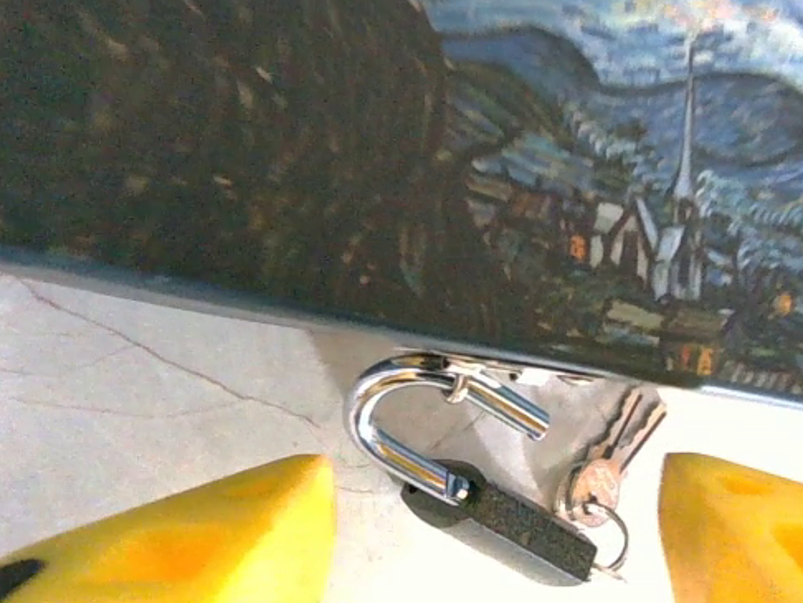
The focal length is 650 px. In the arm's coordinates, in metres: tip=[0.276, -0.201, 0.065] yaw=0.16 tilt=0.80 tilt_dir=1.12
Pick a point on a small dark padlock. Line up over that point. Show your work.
Small dark padlock: at (508, 527)
Spot straight below the gripper: (427, 467)
Offset right in the image ≈ 0.013 m
Offset up in the image ≈ -0.011 m
Image right, in the arm's axes = (cos(yaw), sin(yaw)) = (cos(0.16), sin(0.16)) = (0.987, 0.159)
Image up, in the arm's axes = (-sin(yaw), cos(yaw)) = (-0.159, 0.987)
Move = offset right × image right + offset up × image up = 0.013 × (0.987, 0.159) + (-0.011) × (-0.159, 0.987) = (0.015, -0.009) m
New position = tip + move = (0.276, -0.201) + (0.015, -0.009) = (0.291, -0.210) m
Distance to move = √(0.015² + (-0.009)²) = 0.017 m
Lined up before the move (within 0.02 m)? 0.017 < 0.02, so yes
